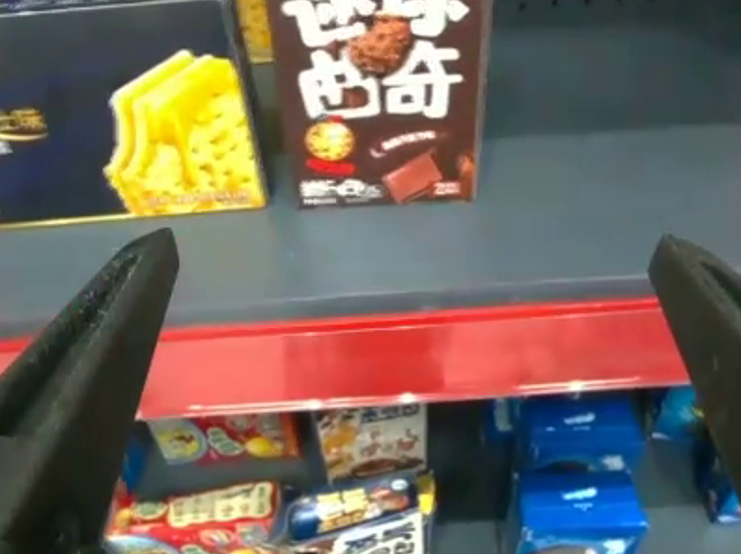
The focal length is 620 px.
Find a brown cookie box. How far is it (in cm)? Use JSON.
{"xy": [376, 66], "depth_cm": 25.9}
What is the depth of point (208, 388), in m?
0.263
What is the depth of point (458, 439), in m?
0.653
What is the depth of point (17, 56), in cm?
25.4
